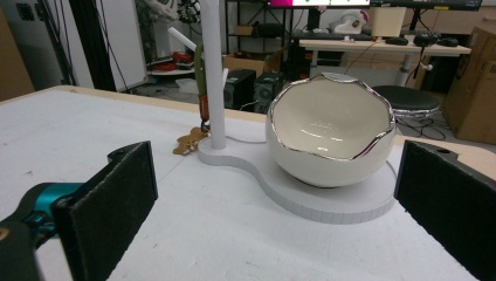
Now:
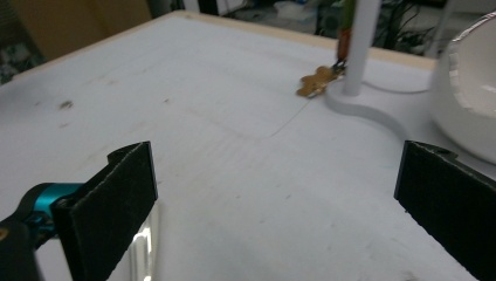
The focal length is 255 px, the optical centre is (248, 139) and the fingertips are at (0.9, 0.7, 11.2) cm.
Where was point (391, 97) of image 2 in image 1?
[250, 147]
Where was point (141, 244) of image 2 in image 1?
out of view
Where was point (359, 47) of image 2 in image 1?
[216, 108]
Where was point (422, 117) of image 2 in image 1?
[271, 159]
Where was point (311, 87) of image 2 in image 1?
[186, 145]
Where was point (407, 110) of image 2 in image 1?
[261, 156]
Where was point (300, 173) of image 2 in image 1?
[169, 222]
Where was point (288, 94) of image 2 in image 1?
[165, 153]
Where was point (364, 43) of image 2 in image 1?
[219, 106]
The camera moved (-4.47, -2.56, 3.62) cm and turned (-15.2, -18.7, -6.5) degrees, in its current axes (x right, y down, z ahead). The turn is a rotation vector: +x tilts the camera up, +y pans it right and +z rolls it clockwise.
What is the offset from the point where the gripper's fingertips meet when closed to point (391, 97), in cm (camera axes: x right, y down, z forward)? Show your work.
Same point in image 1: (250, 147)
Lens distortion: small
With the camera's turn undone = (250, 147) rotated by (15.2, 18.7, 6.5) degrees = (341, 81)
Disparity in x = 341 - 391 = -50 px
Pixels from centre = 341 - 248 = 93 px
Depth = (focal length × move right - pixels from centre × move ahead) / disparity = (255 × (-4.47) - 93 × 3.62) / (-50) = (-1139.85 - 336.66) / (-50) = -1476.51 / (-50) = 29.5 cm
Right of the camera = (x - centre x) × depth / focal length = (391 - 248) × 29.5 / 255 = 16.5 cm
Down from the camera = (y - centre y) × depth / focal length = (97 - 139) × 29.5 / 255 = -4.9 cm
Offset = (right, down, depth) - fingertips = (16.5, -4.9, 29.5) - (0.9, 0.7, 11.2) = (15.6, -5.6, 18.3) cm
Between the fingers? no
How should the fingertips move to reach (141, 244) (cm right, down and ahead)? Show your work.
Same point in image 1: out of view, so can't triangulate
Depth by eye ≈ 18.7 cm
Right of the camera = (x - centre x) × depth / focal length = (141 - 248) × 18.7 / 255 = -7.8 cm
Down from the camera = (y - centre y) × depth / focal length = (244 - 139) × 18.7 / 255 = 7.7 cm
Offset = (right, down, depth) - fingertips = (-7.8, 7.7, 18.7) - (0.9, 0.7, 11.2) = (-8.7, 7.0, 7.5) cm
Between the fingers? no
